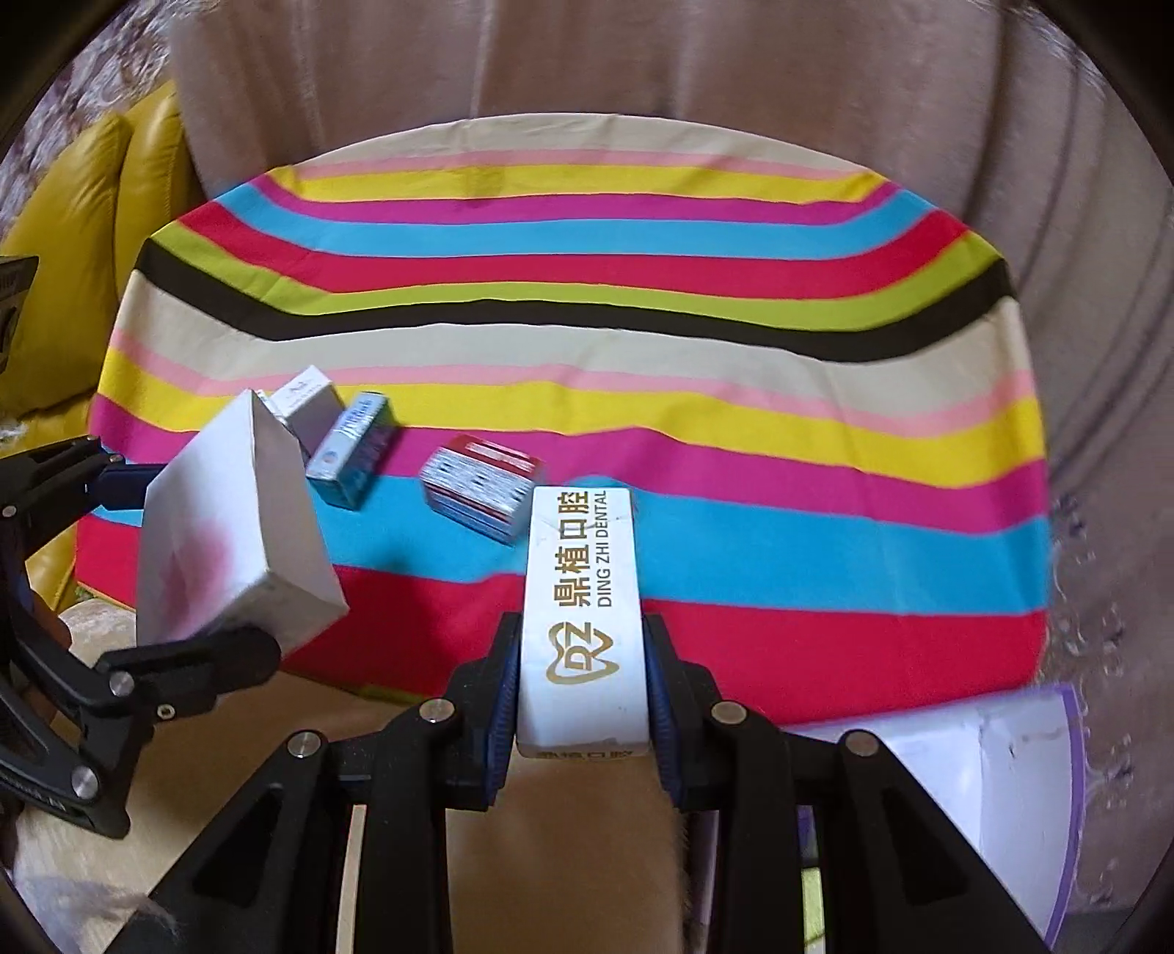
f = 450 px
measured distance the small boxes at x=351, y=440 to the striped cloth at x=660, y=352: 23.3 centimetres
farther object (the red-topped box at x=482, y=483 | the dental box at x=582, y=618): the red-topped box
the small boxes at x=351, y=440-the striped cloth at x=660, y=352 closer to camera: the small boxes
